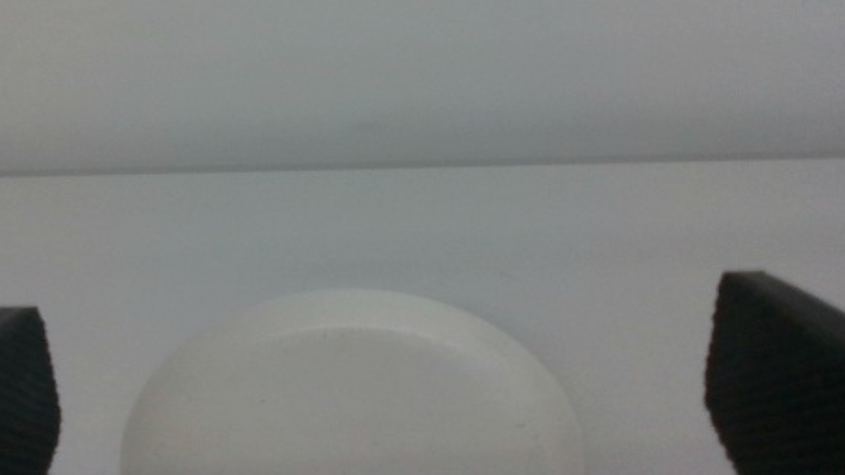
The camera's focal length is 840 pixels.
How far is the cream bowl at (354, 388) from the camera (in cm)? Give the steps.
Real size ≈ 19.2 cm
Opposite edges: (147, 385), (558, 385)
Apparent size = 558 − 147 = 411 px
Distance from the camera = focal length × real size ÷ apparent size = 840 × 19.2 ÷ 411 = 39.2 cm
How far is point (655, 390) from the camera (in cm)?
40.5
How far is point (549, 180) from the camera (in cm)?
59.5
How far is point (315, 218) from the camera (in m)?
0.548
